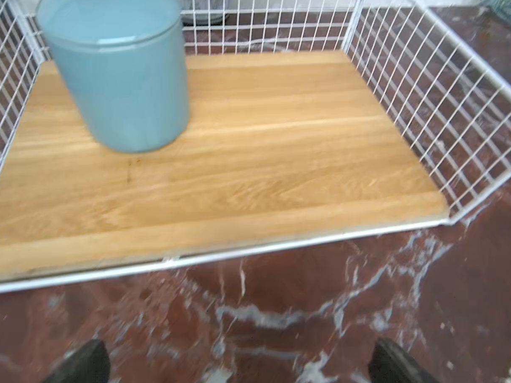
> What left-right and up-down translation of the end effector aligns it with the small blue canister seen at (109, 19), leaving depth alone? [cm] Number only. Count right and up as positive.
-6.1, 9.6
